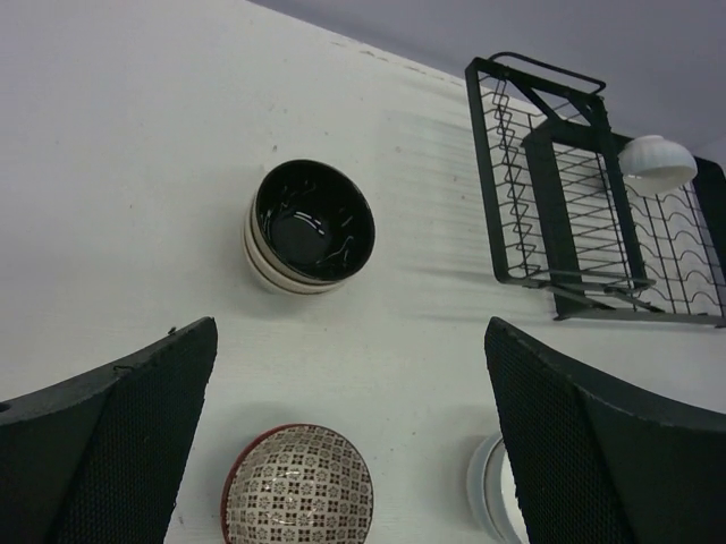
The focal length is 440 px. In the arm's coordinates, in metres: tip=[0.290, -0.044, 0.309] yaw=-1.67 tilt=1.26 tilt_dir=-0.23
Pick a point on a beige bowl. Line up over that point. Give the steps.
Beige bowl: pixel (298, 486)
Spot straight below the gripper: (232, 416)
Gap right in the image ~ 0.060 m
Gap up in the image ~ -0.058 m
Image right, in the arm's axes = (cos(yaw), sin(yaw)) = (cos(-1.67), sin(-1.67)) = (-0.099, -0.995)
Image up, in the arm's axes = (-sin(yaw), cos(yaw)) = (0.995, -0.099)
Move = gap right * image right + gap up * image up = 0.060 * (-0.099, -0.995) + (-0.058) * (0.995, -0.099) = (-0.064, -0.054) m
Goal = tip + move = (0.290, -0.044) + (-0.064, -0.054) = (0.226, -0.098) m
Length of the move = sqrt((-0.064)**2 + (-0.054)**2) = 0.084 m
Lined up before the move (within 0.02 m)? 0.084 >= 0.02, so no
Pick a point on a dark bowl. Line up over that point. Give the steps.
Dark bowl: pixel (313, 215)
Spot straight below the gripper: (232, 416)
Gap right in the image ~ 0.047 m
Gap up in the image ~ 0.183 m
Image right, in the arm's axes = (cos(yaw), sin(yaw)) = (cos(-1.67), sin(-1.67)) = (-0.099, -0.995)
Image up, in the arm's axes = (-sin(yaw), cos(yaw)) = (0.995, -0.099)
Move = gap right * image right + gap up * image up = 0.047 * (-0.099, -0.995) + 0.183 * (0.995, -0.099) = (0.177, -0.065) m
Goal = tip + move = (0.290, -0.044) + (0.177, -0.065) = (0.467, -0.109) m
Length of the move = sqrt(0.177**2 + (-0.065)**2) = 0.189 m
Lined up before the move (within 0.02 m)? 0.189 >= 0.02, so no
